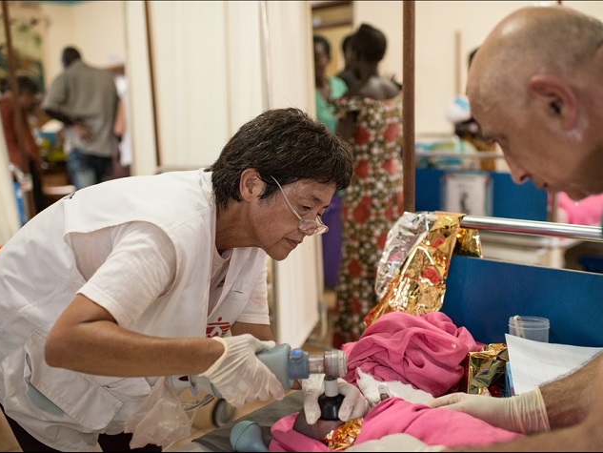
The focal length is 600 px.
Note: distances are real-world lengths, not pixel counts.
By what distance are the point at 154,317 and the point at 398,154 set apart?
2.31m

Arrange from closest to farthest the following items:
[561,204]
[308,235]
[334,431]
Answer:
[334,431] → [308,235] → [561,204]

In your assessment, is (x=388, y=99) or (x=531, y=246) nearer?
(x=388, y=99)

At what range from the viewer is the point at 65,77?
504cm

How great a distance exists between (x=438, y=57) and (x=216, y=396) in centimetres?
517

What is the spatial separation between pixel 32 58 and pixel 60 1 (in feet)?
2.74

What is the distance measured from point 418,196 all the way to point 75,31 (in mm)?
5590

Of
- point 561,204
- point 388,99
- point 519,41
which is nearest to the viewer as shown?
point 519,41

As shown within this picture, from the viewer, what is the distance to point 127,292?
3.55ft

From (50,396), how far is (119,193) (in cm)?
49

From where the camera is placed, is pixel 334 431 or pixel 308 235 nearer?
pixel 334 431

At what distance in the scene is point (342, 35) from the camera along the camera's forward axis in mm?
6315

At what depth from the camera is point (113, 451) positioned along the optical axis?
168 cm

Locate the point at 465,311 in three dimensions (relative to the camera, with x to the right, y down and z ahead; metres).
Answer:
(0.49, 0.25, 1.78)

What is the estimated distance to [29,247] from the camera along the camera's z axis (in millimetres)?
1352

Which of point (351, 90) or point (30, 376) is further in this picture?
point (351, 90)

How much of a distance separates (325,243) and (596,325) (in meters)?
2.82

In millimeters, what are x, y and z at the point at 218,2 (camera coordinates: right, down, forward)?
(-454, -1227, 3300)

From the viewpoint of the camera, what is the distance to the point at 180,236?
3.89 ft

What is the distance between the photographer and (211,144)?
3.60 m

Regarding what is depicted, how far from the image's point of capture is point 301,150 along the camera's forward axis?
4.33ft

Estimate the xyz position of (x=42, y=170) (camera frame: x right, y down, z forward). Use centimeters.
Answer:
(-261, -57, 607)

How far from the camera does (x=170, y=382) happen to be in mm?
1334
